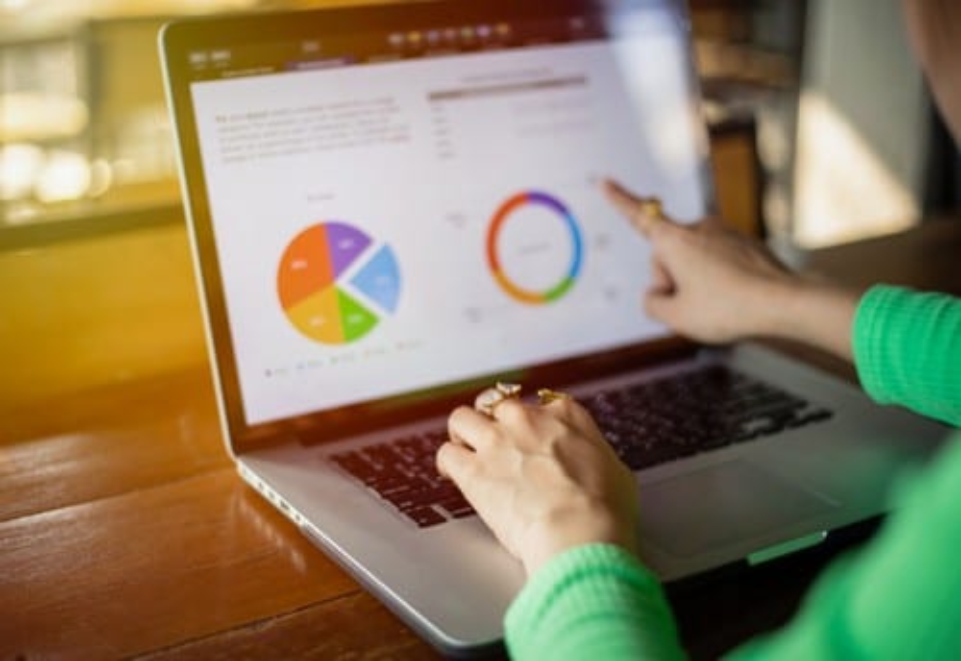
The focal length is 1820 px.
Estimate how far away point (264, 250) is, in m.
0.945
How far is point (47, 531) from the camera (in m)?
0.883
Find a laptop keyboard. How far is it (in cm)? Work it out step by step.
Location: (619, 419)
Opposite edges: (354, 477), (823, 408)
Size in the image = sqrt((823 - 354)**2 + (477 - 408)**2) = 474 px
Actual size ~ 25.0 cm
Distance from the camera = focal length * actual size / size in the image = 1820 * 25.0 / 474 = 96.0 cm
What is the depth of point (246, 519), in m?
0.893
